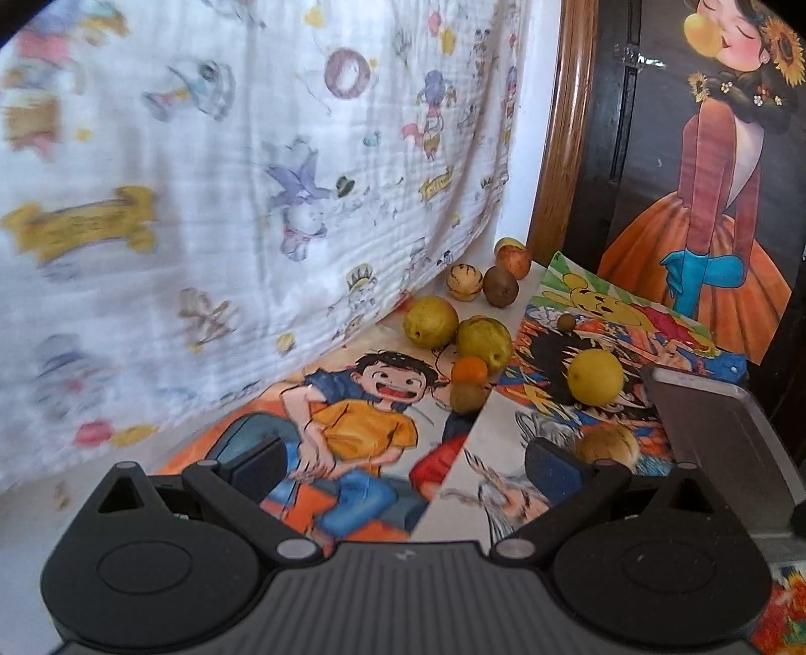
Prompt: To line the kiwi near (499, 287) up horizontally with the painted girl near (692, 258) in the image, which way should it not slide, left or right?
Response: left

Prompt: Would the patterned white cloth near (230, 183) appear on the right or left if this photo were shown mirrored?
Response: right

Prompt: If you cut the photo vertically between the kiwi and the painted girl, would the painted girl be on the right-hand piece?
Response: yes

